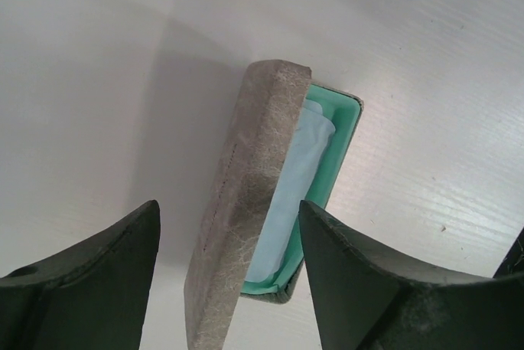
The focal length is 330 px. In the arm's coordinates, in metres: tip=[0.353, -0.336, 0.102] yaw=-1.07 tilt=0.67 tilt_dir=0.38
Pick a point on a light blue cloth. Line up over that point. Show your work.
Light blue cloth: at (315, 128)
Where the gripper would land: (227, 199)
Error right in the image ≈ 0.068 m
Error up in the image ≈ 0.027 m
Image right, in the arm's axes = (cos(yaw), sin(yaw)) = (cos(-1.07), sin(-1.07)) = (0.480, -0.877)
Image up, in the arm's axes = (-sin(yaw), cos(yaw)) = (0.877, 0.480)
Move = error right × image right + error up × image up = 0.068 × (0.480, -0.877) + 0.027 × (0.877, 0.480) = (0.056, -0.047) m
Goal = tip + move = (0.353, -0.336) + (0.056, -0.047) = (0.409, -0.383) m
Distance to move = √(0.056² + (-0.047)²) = 0.073 m
Lined up already (within 0.02 m)? 0.073 ≥ 0.02, so no
